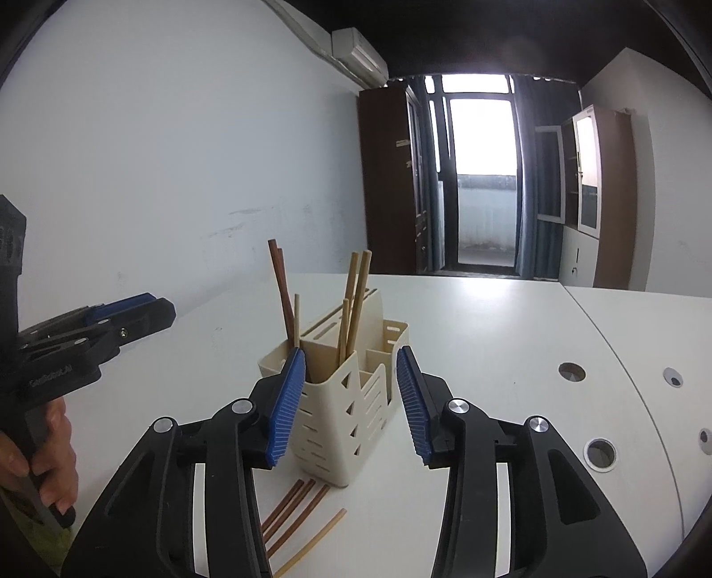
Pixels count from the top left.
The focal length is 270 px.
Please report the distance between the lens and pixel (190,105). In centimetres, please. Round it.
About 68 cm

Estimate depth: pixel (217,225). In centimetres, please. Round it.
About 92 cm

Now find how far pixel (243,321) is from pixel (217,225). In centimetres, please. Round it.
About 47 cm

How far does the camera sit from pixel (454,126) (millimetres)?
About 2585 mm

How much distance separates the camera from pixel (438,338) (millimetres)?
About 527 mm

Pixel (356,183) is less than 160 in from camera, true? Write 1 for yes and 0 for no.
1

